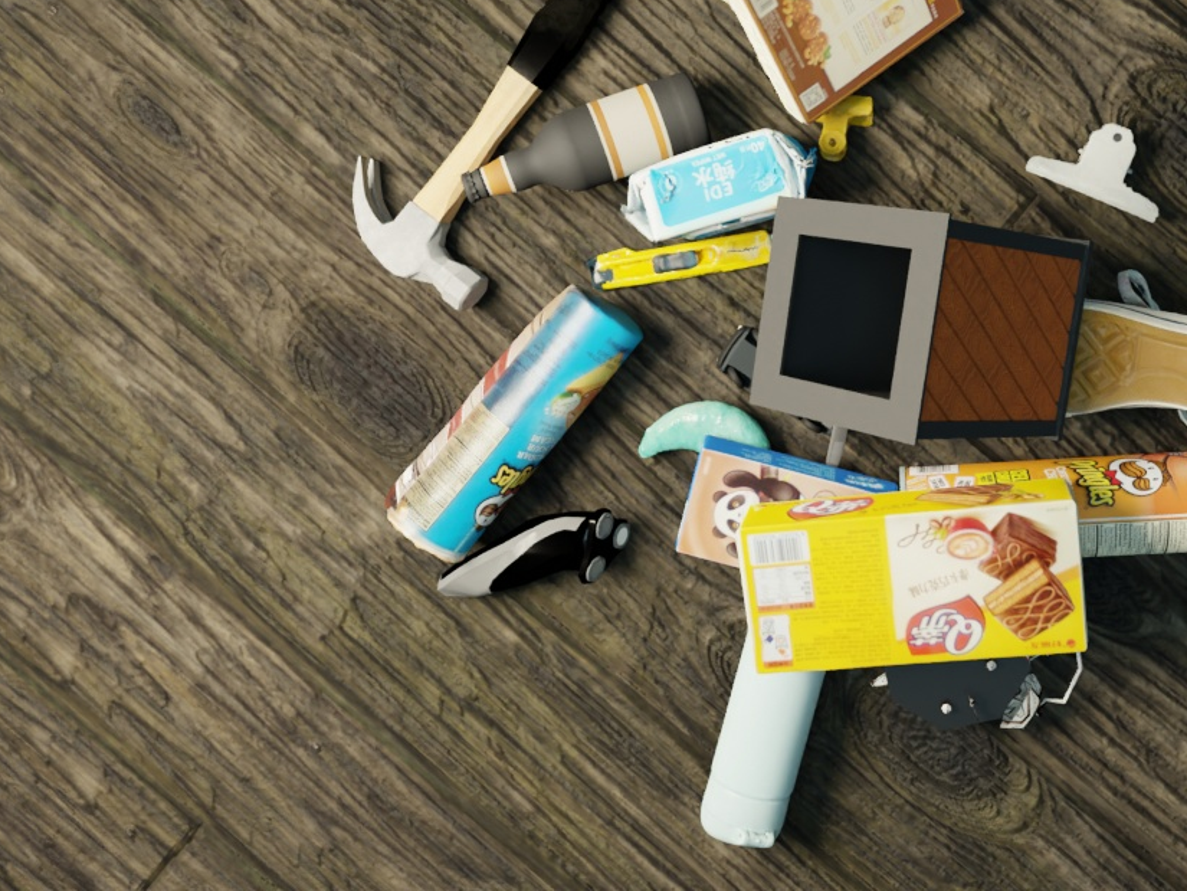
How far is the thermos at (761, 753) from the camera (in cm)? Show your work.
Edge pixels: (784, 672), (737, 846)
Actual span across the line of sight ≈ 13.8 cm
Apparent span = sqrt((784 - 737)^2 + (846 - 672)^2) = 180 px
Focal length ≈ 1320 px
Distance from the camera = focal length * actual span / apparent span = 1320 * 13.8 / 180 = 101.2 cm
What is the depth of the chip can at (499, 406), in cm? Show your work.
Edge pixels: (610, 304), (412, 541)
Actual span across the line of sight ≈ 23.6 cm
Apparent span = sqrt((610 - 412)^2 + (541 - 304)^2) = 309 px
Distance from the camera = focal length * actual span / apparent span = 1320 * 23.6 / 309 = 100.8 cm
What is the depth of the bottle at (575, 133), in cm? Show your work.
Edge pixels: (464, 188), (702, 109)
Actual span across the line of sight ≈ 18.4 cm
Apparent span = sqrt((702 - 464)^2 + (188 - 109)^2) = 251 px
Distance from the camera = focal length * actual span / apparent span = 1320 * 18.4 / 251 = 96.8 cm
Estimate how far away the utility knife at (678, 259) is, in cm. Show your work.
Edge pixels: (590, 272), (769, 248)
Actual span across the line of sight ≈ 13.9 cm
Apparent span = sqrt((769 - 590)^2 + (272 - 248)^2) = 181 px
Distance from the camera = focal length * actual span / apparent span = 1320 * 13.9 / 181 = 101.4 cm
